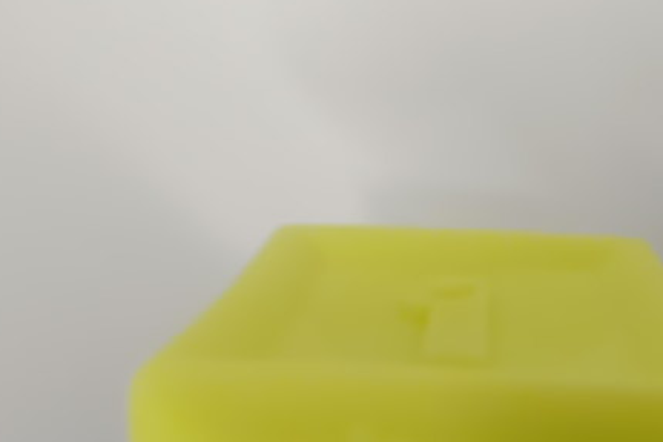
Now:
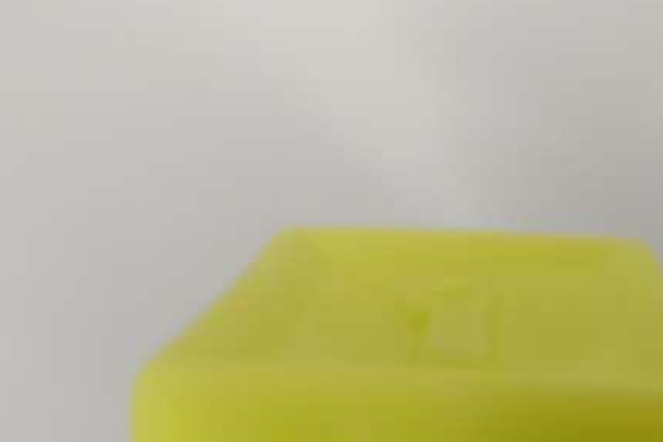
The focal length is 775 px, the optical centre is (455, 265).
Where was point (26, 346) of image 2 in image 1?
out of view
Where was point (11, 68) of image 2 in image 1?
out of view
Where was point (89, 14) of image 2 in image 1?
out of view
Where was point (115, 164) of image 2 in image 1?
out of view
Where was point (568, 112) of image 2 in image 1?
out of view
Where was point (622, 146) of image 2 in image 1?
out of view
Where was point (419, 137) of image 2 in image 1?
[397, 217]
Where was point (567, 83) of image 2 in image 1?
out of view
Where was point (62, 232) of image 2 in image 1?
out of view
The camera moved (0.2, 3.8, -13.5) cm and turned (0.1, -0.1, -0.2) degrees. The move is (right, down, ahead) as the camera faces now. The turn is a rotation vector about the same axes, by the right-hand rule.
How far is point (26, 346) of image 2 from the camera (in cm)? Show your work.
In image 1: out of view, so can't triangulate
Estimated depth ≈ 30.8 cm
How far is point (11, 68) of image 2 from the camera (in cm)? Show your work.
In image 1: out of view, so can't triangulate
Estimated depth ≈ 27.9 cm
